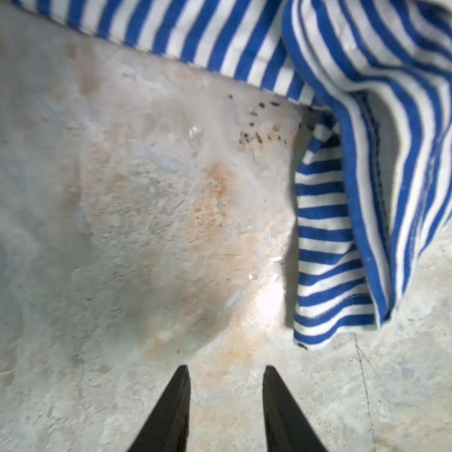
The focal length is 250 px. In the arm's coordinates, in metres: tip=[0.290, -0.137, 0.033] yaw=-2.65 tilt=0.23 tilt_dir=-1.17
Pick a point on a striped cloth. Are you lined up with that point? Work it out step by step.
Striped cloth: pixel (425, 77)
Spot straight below the gripper: (223, 325)
Gap right in the picture ≈ 0.068 m
Gap up in the picture ≈ 0.097 m
Picture right, in the arm's axes = (cos(yaw), sin(yaw)) = (cos(-2.65), sin(-2.65)) = (-0.882, -0.472)
Picture up, in the arm's axes = (-sin(yaw), cos(yaw)) = (0.472, -0.882)
Move = gap right · picture right + gap up · picture up = 0.068 · (-0.882, -0.472) + 0.097 · (0.472, -0.882) = (-0.014, -0.118) m
Goal = tip + move = (0.290, -0.137) + (-0.014, -0.118) = (0.276, -0.255) m
Length of the move = √((-0.014)² + (-0.118)²) = 0.119 m
Lined up (within 0.02 m)? 0.119 ≥ 0.02, so no
